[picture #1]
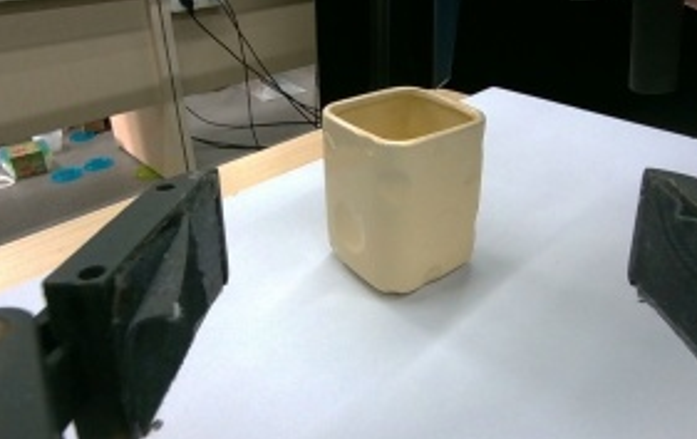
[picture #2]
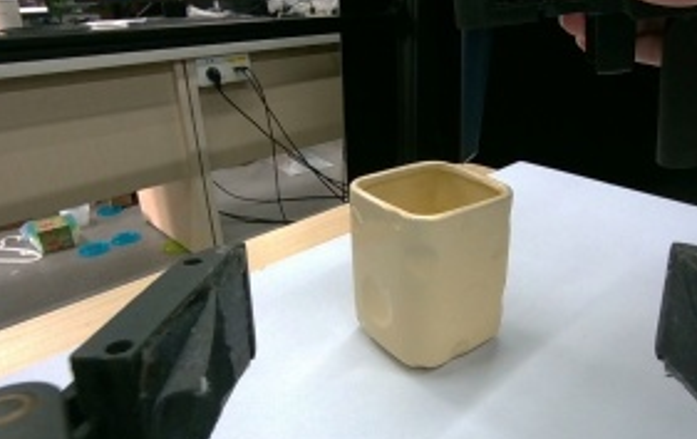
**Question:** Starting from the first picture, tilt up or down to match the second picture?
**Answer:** Up.

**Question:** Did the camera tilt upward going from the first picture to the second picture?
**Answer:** Yes.

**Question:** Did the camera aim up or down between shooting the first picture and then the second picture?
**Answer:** Up.

